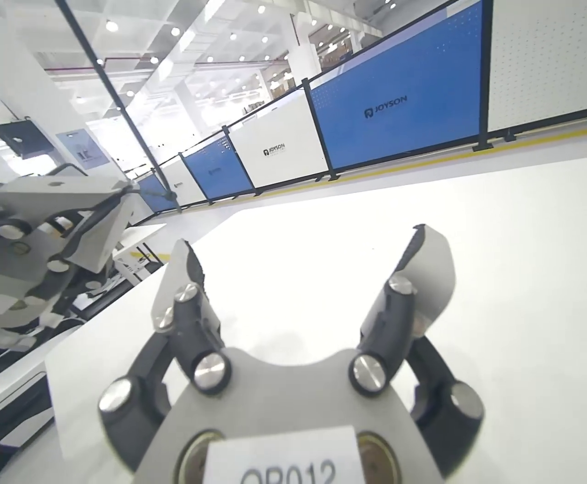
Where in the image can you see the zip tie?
(120, 105)

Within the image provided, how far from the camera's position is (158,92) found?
13.841 ft

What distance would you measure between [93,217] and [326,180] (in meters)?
2.117

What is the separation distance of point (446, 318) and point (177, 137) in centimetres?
564.9

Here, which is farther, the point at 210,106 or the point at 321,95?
the point at 210,106

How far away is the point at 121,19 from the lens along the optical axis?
9.889 ft

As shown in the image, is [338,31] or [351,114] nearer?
[351,114]

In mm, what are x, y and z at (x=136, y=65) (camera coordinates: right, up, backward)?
(-3252, 3061, -3868)

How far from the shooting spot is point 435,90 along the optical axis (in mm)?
1514

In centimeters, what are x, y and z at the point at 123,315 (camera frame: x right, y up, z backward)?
(-36.4, -17.4, -40.3)

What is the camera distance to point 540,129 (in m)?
1.428

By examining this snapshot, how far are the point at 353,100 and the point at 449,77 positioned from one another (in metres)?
0.686

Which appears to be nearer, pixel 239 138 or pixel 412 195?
pixel 412 195

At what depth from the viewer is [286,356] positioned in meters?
0.225

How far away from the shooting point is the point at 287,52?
491.2 centimetres

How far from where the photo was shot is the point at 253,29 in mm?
4405

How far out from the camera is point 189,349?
65mm

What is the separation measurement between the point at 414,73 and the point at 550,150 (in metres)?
1.002
